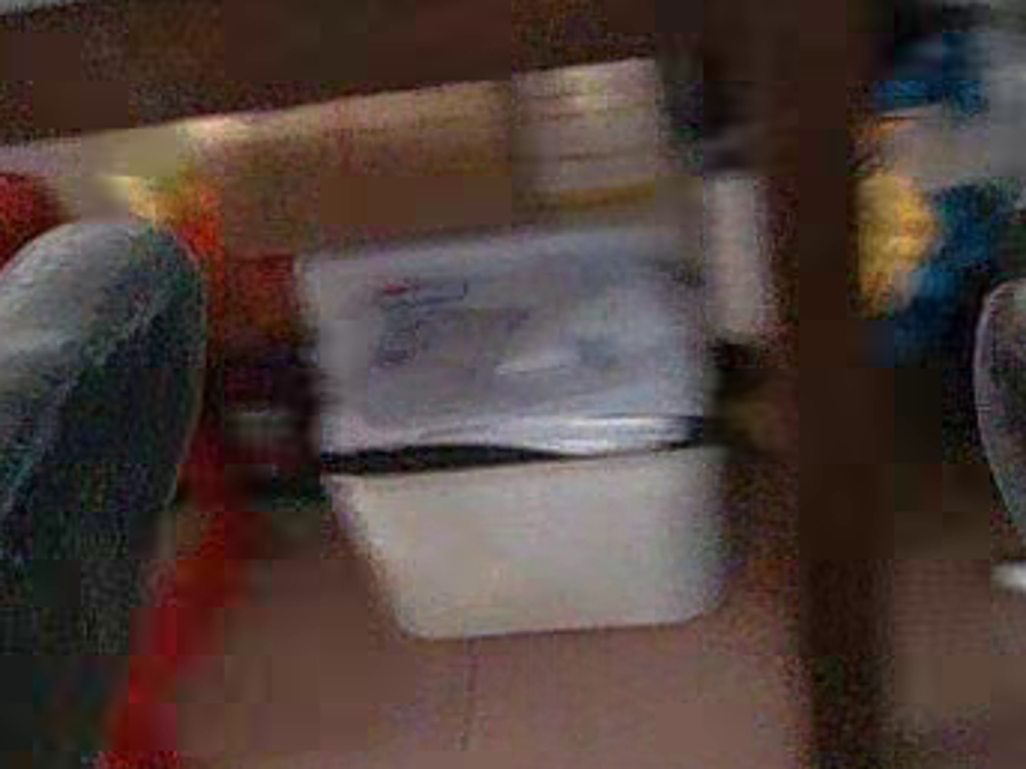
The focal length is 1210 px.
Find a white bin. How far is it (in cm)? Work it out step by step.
Pixel: (608, 540)
Edges: (369, 558), (721, 532)
Span in the image = √((721 − 369)² + (558 − 532)²) = 353 px
Actual span ≈ 29.6 cm
Distance from the camera = focal length × actual span / span in the image = 1210 × 29.6 / 353 = 101.5 cm
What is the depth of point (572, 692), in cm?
100.2
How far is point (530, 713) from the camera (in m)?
0.991
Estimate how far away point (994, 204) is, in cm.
85.8
